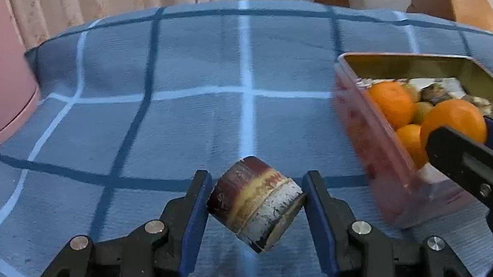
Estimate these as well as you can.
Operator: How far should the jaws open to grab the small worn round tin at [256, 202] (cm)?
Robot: Best guess: 3.3 centimeters.
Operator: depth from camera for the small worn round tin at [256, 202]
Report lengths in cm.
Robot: Approximately 9.4 centimeters.
